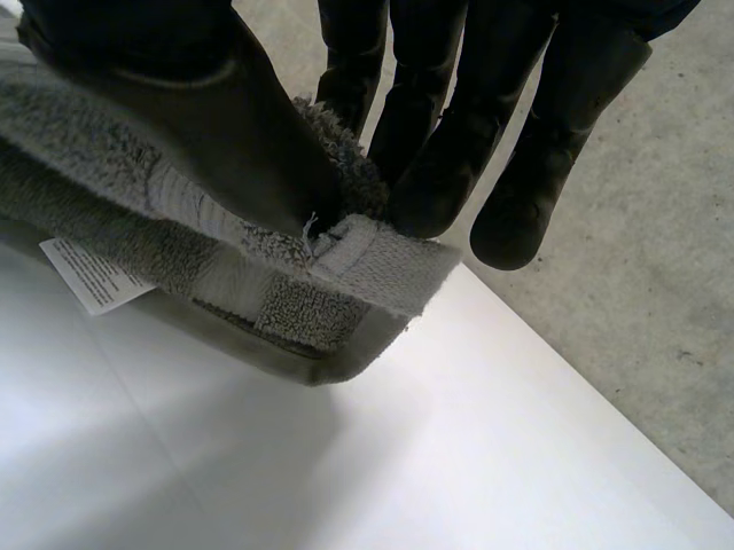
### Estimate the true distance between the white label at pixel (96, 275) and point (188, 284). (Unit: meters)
0.043

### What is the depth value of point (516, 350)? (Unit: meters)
0.517

